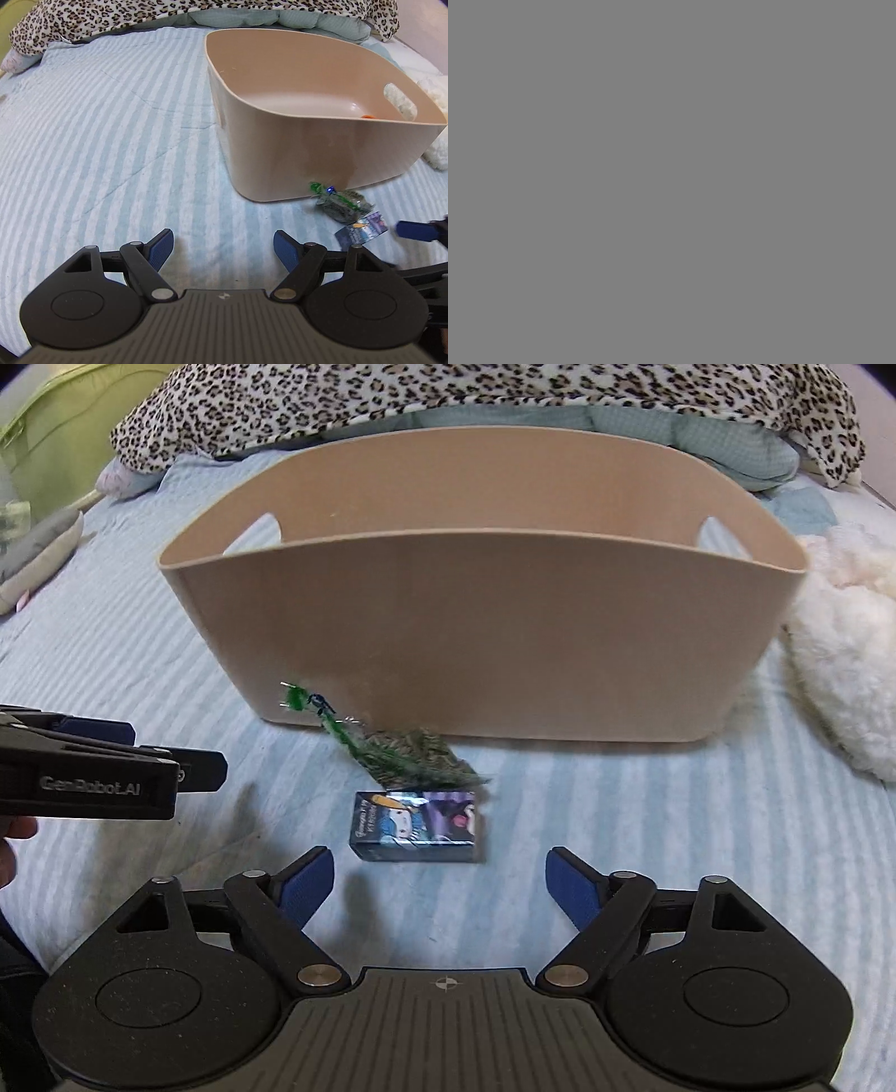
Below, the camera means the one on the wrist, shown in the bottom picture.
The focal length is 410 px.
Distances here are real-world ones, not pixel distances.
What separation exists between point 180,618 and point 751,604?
392 millimetres

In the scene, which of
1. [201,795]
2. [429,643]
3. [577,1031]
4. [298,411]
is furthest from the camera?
[298,411]

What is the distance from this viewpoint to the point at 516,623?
13.7cm

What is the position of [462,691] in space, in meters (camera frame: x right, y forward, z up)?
(0.007, 0.171, 0.027)

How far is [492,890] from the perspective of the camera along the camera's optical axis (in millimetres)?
168

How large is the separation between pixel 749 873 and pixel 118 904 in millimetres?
325

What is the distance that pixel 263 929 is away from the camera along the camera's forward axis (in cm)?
6.9

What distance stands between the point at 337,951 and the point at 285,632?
13.1 centimetres

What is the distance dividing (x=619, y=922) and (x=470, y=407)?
725 mm

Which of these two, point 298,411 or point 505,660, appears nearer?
point 505,660

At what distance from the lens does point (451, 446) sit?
238 mm

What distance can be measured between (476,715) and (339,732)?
0.199 ft

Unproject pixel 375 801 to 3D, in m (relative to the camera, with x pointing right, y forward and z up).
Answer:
(-0.029, 0.168, -0.017)

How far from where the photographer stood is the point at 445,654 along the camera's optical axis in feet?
0.503

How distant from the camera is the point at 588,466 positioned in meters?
0.233

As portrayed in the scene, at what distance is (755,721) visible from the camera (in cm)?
20.3

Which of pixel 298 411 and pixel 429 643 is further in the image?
pixel 298 411

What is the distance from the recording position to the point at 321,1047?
42 millimetres

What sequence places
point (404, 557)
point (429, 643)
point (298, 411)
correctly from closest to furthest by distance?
point (404, 557) < point (429, 643) < point (298, 411)

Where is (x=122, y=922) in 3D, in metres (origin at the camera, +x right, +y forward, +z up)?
(-0.066, 0.062, -0.034)

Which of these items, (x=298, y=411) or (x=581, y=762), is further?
(x=298, y=411)

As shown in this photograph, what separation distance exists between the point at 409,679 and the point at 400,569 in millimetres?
53

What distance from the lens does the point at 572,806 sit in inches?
7.42
